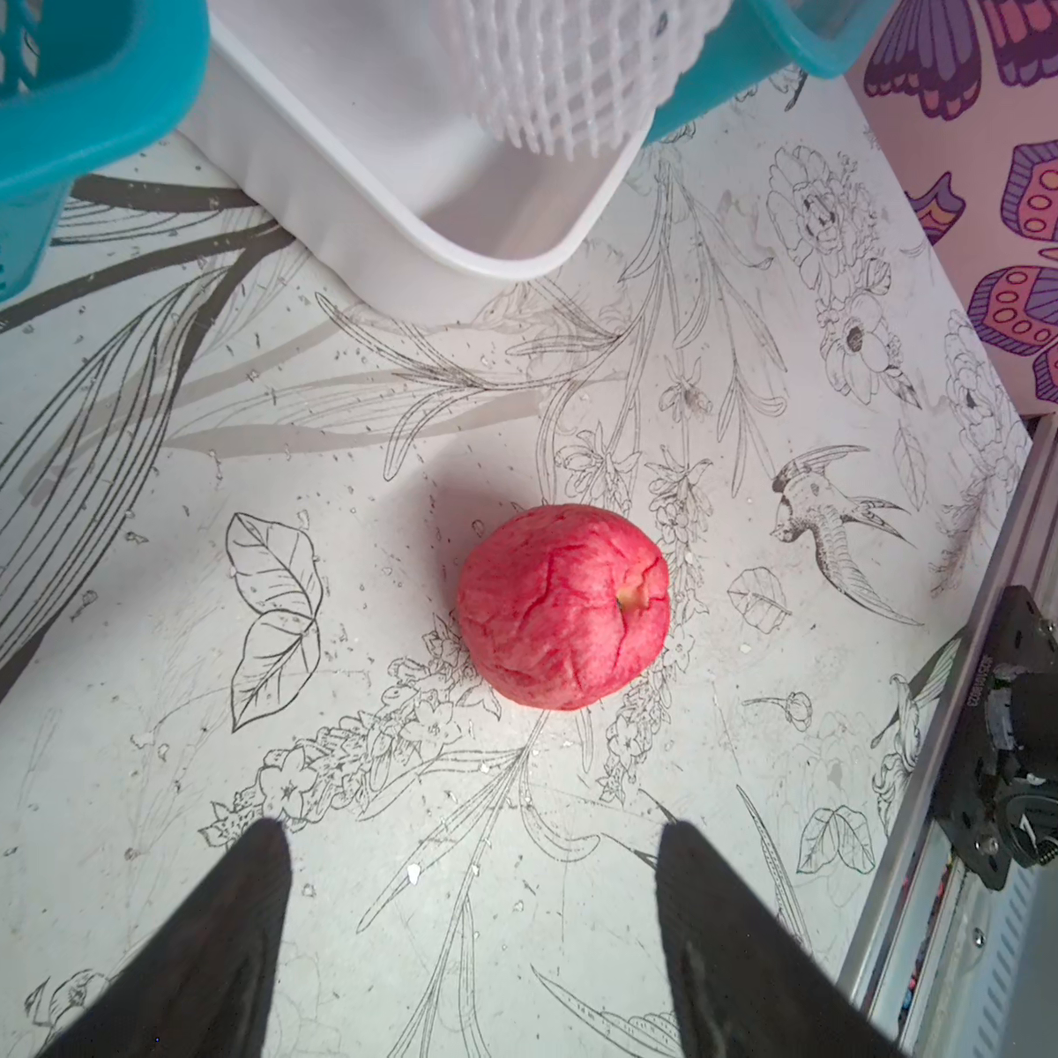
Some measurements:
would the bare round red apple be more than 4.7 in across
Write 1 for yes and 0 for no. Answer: 0
